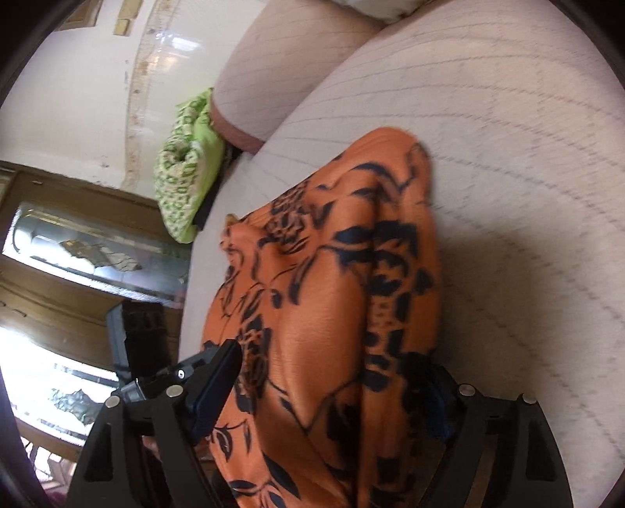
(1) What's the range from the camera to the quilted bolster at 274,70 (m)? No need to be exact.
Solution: The range from the camera to the quilted bolster at 274,70 is 0.36 metres.
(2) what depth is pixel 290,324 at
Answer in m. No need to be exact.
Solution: The depth of pixel 290,324 is 0.09 metres.
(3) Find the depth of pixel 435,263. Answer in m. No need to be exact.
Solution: The distance between the lens and pixel 435,263 is 0.09 metres.
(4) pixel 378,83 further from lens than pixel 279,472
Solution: yep
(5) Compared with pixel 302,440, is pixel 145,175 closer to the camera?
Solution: nope
